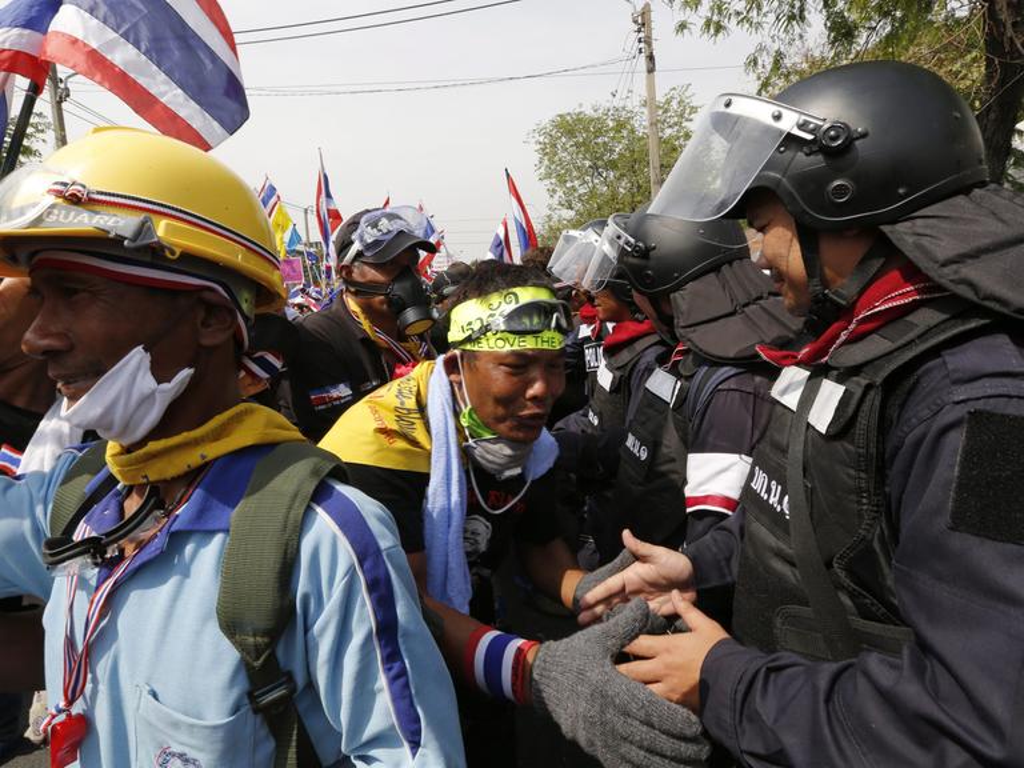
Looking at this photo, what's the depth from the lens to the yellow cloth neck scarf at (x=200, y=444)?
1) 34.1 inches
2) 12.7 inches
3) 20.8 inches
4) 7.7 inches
1
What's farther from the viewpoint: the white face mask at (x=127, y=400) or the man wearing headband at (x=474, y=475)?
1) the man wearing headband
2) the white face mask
1
